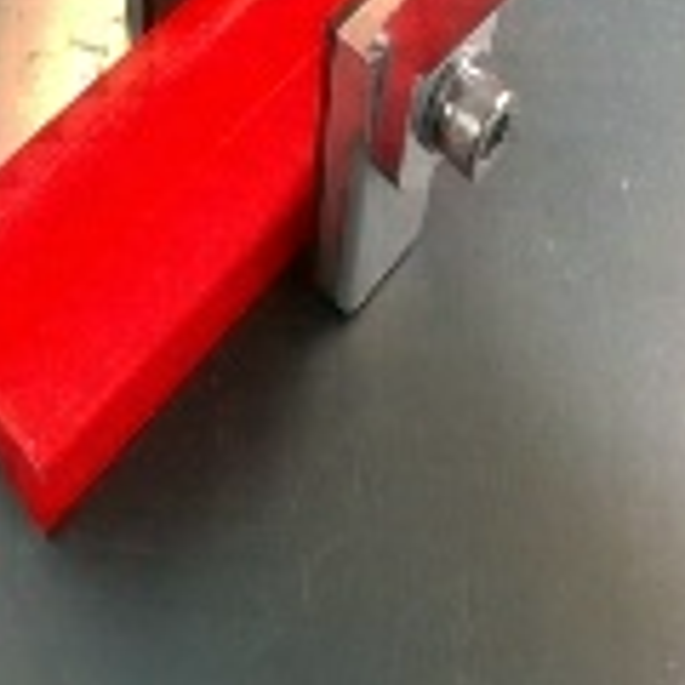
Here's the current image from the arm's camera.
The spot at (436, 339) or the spot at (259, 653), farther from camera?

spot at (436, 339)

The spot at (636, 191) or the spot at (396, 482), farther from camera?

spot at (636, 191)

How far is the spot at (682, 625) from where the picture was taken (m)? Roughly is fine. Just the number.

0.12

If you measured straight from the spot at (139, 510) to the spot at (436, 339) with a ruler, what would you get (m)? Roughly is fine. Just the number.

0.05

